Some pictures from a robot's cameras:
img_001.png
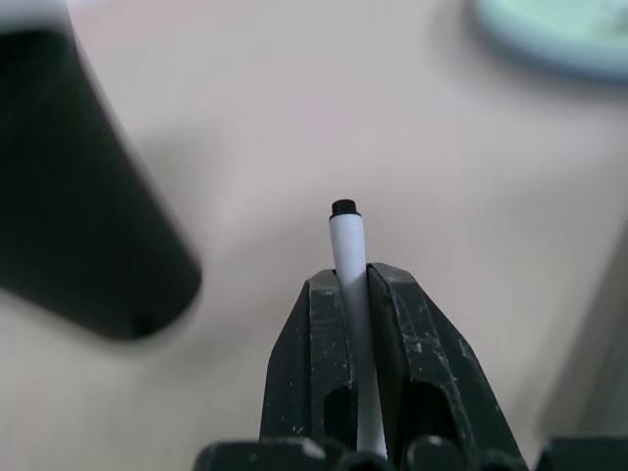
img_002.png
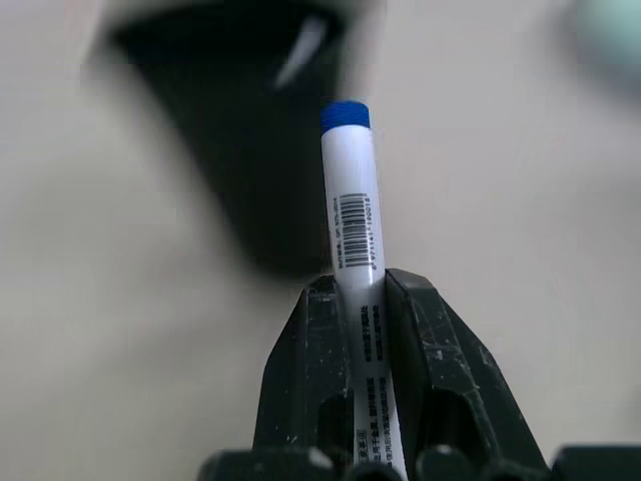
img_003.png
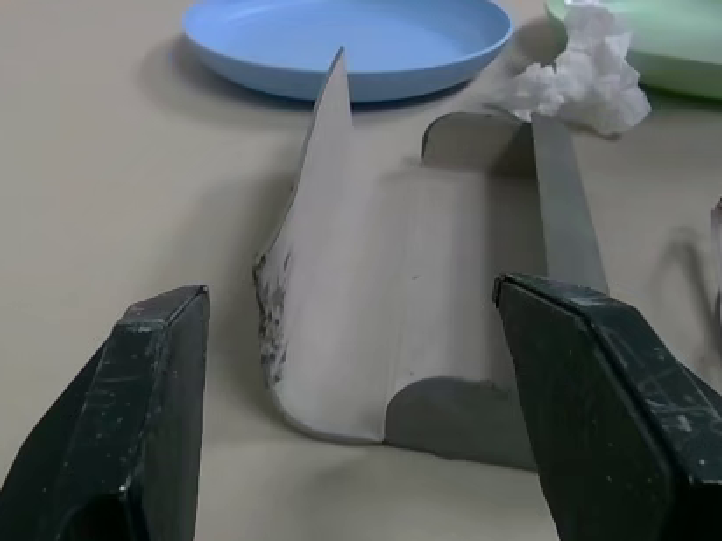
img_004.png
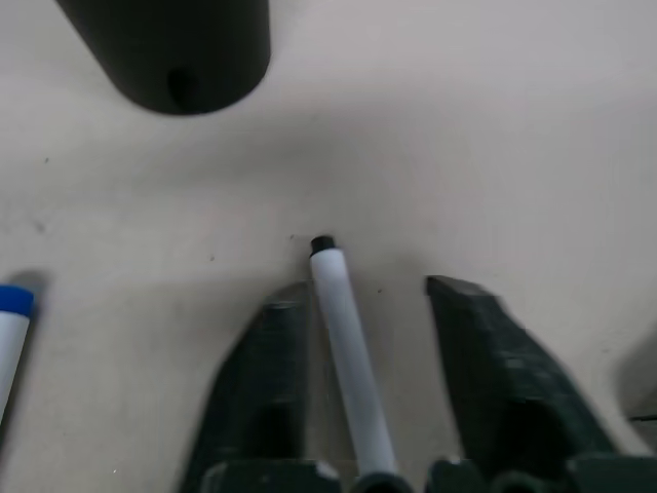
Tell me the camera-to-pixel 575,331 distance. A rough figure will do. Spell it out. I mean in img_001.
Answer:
One hundred forty-four millimetres.
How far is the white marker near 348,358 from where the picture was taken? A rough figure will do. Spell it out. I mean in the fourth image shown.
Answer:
One hundred four millimetres.
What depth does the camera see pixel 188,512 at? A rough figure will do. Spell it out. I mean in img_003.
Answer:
Eighty millimetres.
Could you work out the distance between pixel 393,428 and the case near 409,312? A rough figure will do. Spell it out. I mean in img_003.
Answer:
Fifty-two millimetres.
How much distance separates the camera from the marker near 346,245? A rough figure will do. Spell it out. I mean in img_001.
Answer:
Ninety-seven millimetres.
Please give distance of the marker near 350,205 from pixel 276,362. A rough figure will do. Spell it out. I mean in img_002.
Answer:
Forty-two millimetres.
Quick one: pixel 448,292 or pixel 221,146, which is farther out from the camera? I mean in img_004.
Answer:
Pixel 221,146.
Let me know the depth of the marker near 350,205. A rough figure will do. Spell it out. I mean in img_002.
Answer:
Ninety-five millimetres.
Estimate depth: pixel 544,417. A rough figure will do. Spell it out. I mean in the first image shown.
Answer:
One hundred twenty-eight millimetres.
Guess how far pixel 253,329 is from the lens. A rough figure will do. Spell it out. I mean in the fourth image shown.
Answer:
Seventy-seven millimetres.
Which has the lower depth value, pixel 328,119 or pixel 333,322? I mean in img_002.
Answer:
Pixel 333,322.
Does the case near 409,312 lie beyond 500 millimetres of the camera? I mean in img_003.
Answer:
No.
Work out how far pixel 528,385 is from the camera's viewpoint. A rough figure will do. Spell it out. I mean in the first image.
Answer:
One hundred thirty-five millimetres.
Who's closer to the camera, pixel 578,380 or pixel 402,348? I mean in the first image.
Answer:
Pixel 402,348.
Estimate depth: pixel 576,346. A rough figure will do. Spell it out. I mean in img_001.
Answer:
One hundred forty millimetres.
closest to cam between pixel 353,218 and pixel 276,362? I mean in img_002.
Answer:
Pixel 276,362.
